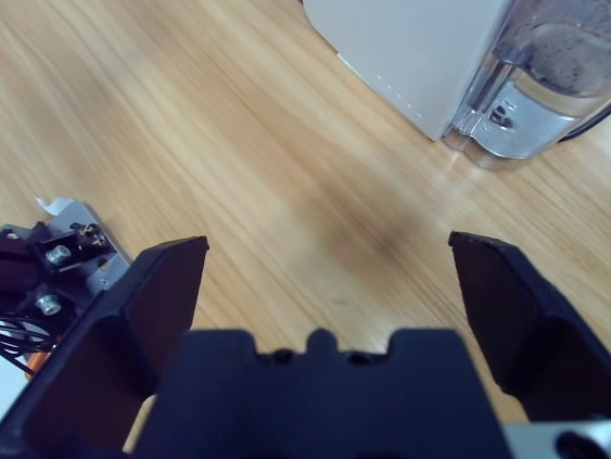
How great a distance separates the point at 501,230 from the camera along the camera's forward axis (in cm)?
25.4

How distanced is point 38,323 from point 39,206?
0.129 metres

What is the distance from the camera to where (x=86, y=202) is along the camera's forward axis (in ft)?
1.044

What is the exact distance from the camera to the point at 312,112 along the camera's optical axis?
0.302 m

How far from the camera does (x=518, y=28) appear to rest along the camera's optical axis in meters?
0.156

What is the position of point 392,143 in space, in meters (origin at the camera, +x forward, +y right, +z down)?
(0.284, 0.076, -0.074)

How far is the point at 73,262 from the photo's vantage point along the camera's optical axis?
27.0cm

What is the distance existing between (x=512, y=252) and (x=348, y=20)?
0.239 metres

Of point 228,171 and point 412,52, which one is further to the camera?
point 228,171

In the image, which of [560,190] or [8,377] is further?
[8,377]

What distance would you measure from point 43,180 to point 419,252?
36.5cm

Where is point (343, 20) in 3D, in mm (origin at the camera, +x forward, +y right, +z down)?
(265, 30, -164)

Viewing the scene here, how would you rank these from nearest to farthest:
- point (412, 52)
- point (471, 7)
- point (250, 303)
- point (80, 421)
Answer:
point (80, 421), point (471, 7), point (412, 52), point (250, 303)

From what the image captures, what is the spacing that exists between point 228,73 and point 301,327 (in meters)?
0.249

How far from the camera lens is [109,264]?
292mm

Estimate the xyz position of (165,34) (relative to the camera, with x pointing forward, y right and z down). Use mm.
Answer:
(346, -141, -197)

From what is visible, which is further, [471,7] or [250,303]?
[250,303]

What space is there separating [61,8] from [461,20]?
43.2cm

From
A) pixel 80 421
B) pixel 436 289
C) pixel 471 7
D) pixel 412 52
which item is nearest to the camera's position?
pixel 80 421

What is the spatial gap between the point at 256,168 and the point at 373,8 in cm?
14.9

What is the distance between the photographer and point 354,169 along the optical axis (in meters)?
0.284

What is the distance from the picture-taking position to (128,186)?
0.315 m

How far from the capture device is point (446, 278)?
0.253m
